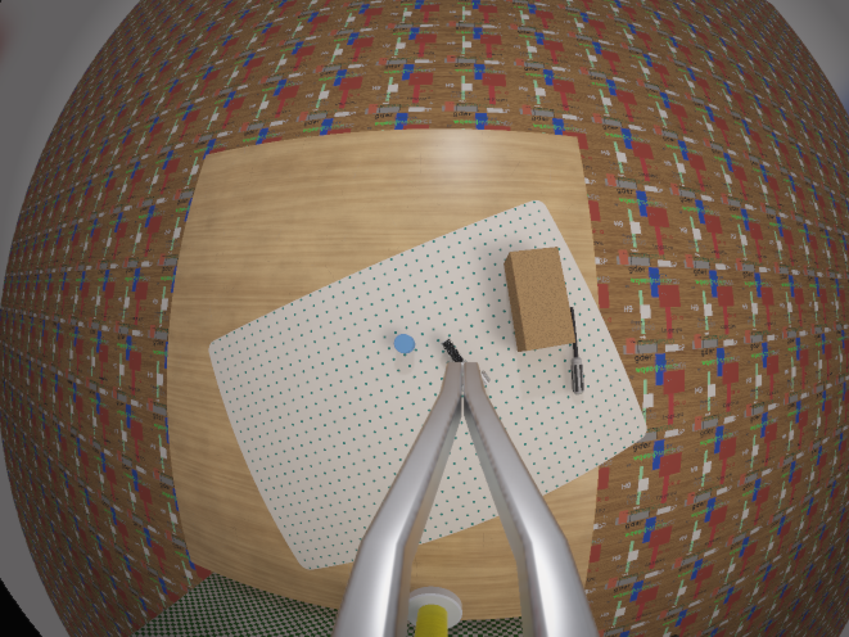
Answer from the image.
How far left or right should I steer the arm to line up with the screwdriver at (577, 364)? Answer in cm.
right 15.7 centimeters
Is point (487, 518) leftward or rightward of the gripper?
right
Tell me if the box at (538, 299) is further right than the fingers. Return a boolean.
true
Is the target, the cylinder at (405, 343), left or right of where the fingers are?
left
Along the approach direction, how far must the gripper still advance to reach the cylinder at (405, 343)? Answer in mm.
254 millimeters
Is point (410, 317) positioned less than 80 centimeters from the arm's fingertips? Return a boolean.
true
